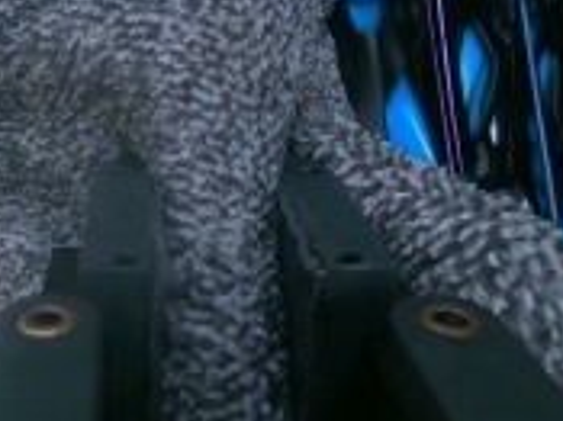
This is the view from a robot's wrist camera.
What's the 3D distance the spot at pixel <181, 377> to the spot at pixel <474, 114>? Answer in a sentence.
The actual distance between the spot at pixel <181, 377> and the spot at pixel <474, 114> is close to 78 mm.
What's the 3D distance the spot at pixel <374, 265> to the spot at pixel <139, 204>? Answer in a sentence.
The actual distance between the spot at pixel <374, 265> and the spot at pixel <139, 204> is close to 26 mm.
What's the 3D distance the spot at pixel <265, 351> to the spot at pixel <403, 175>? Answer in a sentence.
The actual distance between the spot at pixel <265, 351> and the spot at pixel <403, 175> is close to 31 mm.
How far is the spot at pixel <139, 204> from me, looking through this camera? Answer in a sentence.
The spot at pixel <139, 204> has a depth from the camera of 77 mm.
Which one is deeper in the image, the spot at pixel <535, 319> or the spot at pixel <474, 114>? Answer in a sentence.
Of the pair the spot at pixel <474, 114> and the spot at pixel <535, 319>, the one farther out is the spot at pixel <474, 114>.
